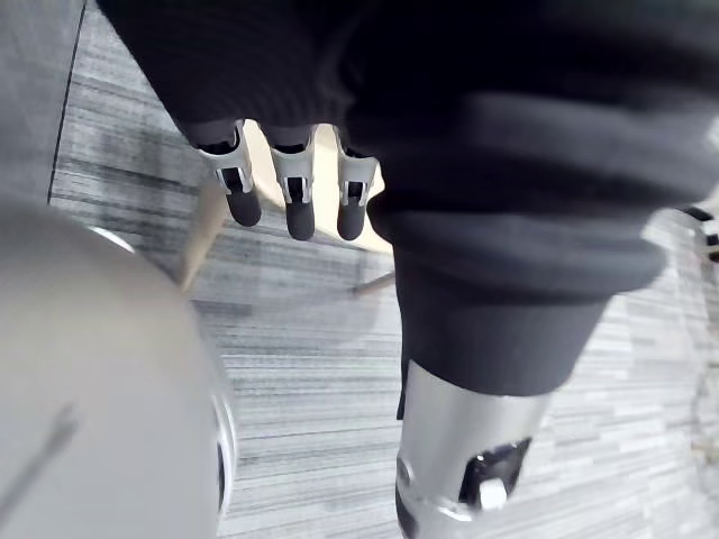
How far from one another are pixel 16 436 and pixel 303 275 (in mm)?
553

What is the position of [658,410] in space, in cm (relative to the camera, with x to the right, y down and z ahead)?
(92.5, 41.6, 108.5)

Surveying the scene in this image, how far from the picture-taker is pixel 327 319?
2.147 feet

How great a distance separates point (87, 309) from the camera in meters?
0.126

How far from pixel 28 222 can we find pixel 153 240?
473 millimetres

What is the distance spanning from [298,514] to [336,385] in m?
0.213

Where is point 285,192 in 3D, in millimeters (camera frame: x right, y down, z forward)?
(-39, -41, 159)

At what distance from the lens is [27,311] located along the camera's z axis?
0.113 meters

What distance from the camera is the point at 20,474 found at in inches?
3.78

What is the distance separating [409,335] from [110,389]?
11.1cm

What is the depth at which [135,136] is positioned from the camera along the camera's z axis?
0.571 m

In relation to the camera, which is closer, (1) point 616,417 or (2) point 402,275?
(2) point 402,275

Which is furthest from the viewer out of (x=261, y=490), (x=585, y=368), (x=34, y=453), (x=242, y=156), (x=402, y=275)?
(x=585, y=368)

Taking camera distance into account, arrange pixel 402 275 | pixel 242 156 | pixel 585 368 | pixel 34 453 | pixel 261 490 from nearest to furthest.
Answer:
pixel 402 275
pixel 34 453
pixel 242 156
pixel 261 490
pixel 585 368

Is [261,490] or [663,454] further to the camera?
[663,454]

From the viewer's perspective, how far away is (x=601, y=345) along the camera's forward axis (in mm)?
1018

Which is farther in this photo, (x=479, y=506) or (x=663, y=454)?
(x=663, y=454)

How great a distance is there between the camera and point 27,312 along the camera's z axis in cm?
11.3

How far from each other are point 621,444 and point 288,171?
1244 millimetres

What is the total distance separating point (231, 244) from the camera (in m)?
0.601

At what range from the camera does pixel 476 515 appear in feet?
0.244

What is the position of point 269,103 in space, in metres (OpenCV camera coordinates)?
(-0.022, -0.038, 0.075)
